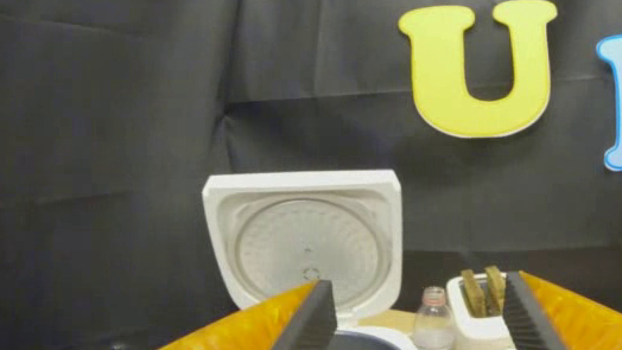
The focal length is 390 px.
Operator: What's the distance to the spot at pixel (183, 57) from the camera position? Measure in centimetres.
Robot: Approximately 100 cm.
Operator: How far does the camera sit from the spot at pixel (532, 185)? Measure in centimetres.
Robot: Approximately 71 cm.
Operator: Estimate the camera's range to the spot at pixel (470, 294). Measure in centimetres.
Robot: Approximately 57 cm.
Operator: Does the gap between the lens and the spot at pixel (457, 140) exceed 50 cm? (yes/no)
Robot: Yes.
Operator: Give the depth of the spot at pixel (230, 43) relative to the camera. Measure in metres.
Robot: Approximately 1.12 m.
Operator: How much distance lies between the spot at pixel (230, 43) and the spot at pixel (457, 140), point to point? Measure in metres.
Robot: Approximately 0.78 m.
